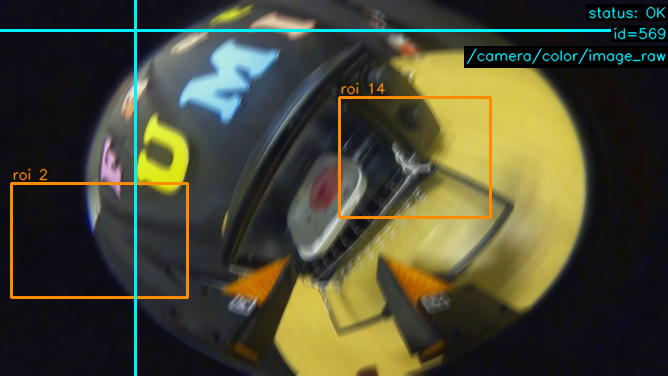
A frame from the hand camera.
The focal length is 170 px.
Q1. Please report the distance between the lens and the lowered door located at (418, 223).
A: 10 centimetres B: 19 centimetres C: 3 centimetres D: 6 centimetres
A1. B

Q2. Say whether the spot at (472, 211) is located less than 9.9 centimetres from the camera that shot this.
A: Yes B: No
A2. B

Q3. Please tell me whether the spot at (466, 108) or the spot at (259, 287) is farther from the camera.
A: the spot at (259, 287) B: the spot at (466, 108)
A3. B

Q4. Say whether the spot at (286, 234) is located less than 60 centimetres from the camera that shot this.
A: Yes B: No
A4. A

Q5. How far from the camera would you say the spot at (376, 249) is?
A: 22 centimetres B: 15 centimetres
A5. A

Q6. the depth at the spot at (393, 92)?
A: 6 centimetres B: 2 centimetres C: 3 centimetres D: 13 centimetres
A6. D

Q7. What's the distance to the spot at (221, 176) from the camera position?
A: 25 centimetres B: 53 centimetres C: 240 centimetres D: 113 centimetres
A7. B

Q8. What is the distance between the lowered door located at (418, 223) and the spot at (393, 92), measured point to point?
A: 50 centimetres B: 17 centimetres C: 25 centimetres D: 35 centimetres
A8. B

